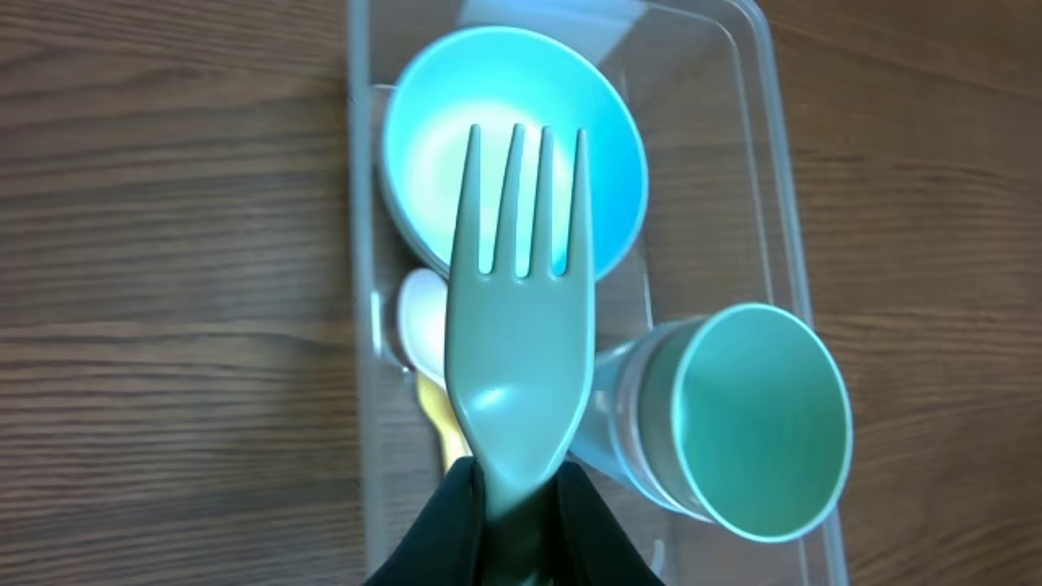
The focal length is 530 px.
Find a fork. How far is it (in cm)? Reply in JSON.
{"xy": [518, 334], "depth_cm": 9.5}
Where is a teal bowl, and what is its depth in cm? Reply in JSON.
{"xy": [497, 78], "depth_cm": 24.6}
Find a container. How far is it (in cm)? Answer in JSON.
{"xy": [681, 54], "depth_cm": 26.5}
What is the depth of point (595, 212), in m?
0.253
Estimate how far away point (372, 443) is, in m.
0.249
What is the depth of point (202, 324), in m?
0.230
